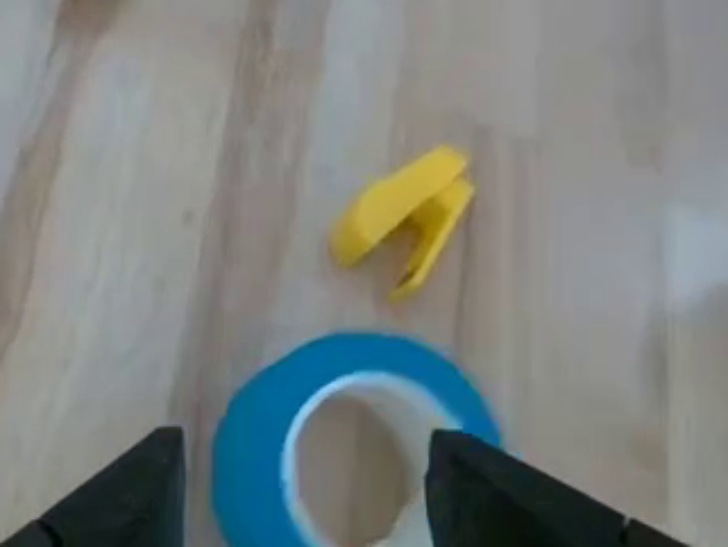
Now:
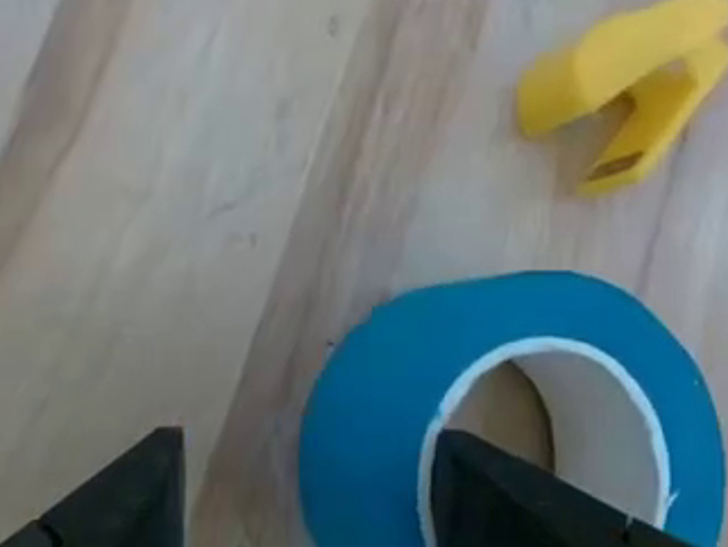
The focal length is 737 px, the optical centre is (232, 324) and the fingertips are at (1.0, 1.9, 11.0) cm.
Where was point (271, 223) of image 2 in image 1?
[162, 359]
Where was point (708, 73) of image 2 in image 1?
[456, 204]
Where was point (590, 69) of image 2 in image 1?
[367, 218]
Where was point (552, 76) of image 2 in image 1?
[345, 226]
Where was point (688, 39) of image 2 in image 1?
[435, 185]
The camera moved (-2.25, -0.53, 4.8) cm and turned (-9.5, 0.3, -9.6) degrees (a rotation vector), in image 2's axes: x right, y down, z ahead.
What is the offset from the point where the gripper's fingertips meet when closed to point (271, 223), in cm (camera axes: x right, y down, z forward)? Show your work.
Match in image 1: (162, 359)
Lens distortion: small
With the camera's turn undone = (162, 359) rotated by (9.5, -0.3, 9.6) degrees = (163, 224)
Parallax in x = 163 − 271 = -108 px
Pixels from centre = 163 − 232 = -69 px
Depth = (focal length × move right − pixels from centre × move ahead) ÷ parallax = (737 × (-2.25) − (-69) × 4.8) ÷ (-108) = (-1658.25 − (-331.2)) ÷ (-108) = -1327.05 ÷ (-108) = 12.3 cm
Right of the camera = (x − centre x) × depth ÷ focal length = (271 − 232) × 12.3 ÷ 737 = 0.7 cm
Down from the camera = (y − centre y) × depth ÷ focal length = (223 − 324) × 12.3 ÷ 737 = -1.7 cm
Offset = (right, down, depth) − fingertips = (0.7, -1.7, 12.3) − (1.0, 1.9, 11.0) = (-0.3, -3.6, 1.3) cm
Between the fingers? no
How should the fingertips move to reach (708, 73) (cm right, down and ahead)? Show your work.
Match in image 1: (456, 204)
Lens distortion: small
With the camera's turn undone = (456, 204) rotated by (9.5, -0.3, 9.6) degrees = (488, 116)
Parallax in x = 488 − 708 = -220 px
Pixels from centre = 488 − 232 = 256 px
Depth = (focal length × move right − pixels from centre × move ahead) ÷ parallax = (737 × (-2.25) − 256 × 4.8) ÷ (-220) = (-1658.25 − 1228.8) ÷ (-220) = -2887.05 ÷ (-220) = 13.1 cm
Right of the camera = (x − centre x) × depth ÷ focal length = (708 − 232) × 13.1 ÷ 737 = 8.5 cm
Down from the camera = (y − centre y) × depth ÷ focal length = (73 − 324) × 13.1 ÷ 737 = -4.5 cm
Offset = (right, down, depth) − fingertips = (8.5, -4.5, 13.1) − (1.0, 1.9, 11.0) = (7.5, -6.4, 2.1) cm
Between the fingers? no
